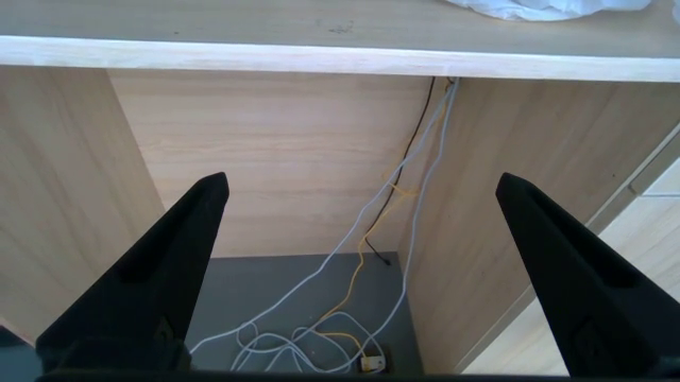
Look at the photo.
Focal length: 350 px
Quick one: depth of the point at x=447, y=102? 832 mm
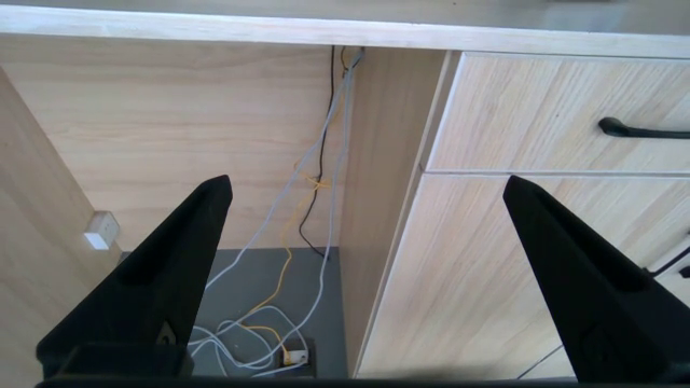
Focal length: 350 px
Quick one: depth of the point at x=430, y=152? 369 mm
